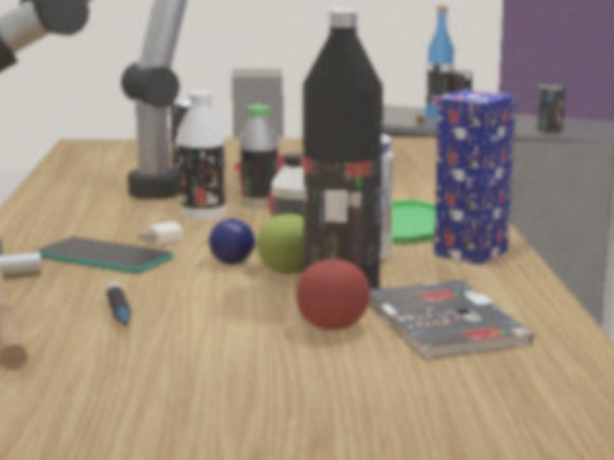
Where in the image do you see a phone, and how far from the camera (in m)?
(104, 255), 1.294 m

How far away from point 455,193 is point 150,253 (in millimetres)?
377

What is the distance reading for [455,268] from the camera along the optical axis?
1264mm

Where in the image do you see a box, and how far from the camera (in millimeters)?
[473, 175], 1247 millimeters

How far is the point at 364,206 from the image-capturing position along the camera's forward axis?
1.131 meters

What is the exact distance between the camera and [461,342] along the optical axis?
1002 mm

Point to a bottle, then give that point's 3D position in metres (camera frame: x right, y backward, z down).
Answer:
(258,158), at (-0.069, -1.515, -0.102)

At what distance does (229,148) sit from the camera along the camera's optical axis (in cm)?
195.2

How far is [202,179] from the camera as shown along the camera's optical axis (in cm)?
146.3

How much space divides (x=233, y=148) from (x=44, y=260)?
0.696 m

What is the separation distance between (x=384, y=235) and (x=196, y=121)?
0.339m

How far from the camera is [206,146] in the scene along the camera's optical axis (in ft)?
4.762

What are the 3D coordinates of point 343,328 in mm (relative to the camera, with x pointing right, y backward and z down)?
(37, -1057, 99)

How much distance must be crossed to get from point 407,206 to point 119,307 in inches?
22.35

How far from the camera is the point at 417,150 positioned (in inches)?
76.48

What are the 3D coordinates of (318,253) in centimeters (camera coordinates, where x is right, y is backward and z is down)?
(1.3, -114.9, 2.6)

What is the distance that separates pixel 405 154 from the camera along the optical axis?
190.6 cm
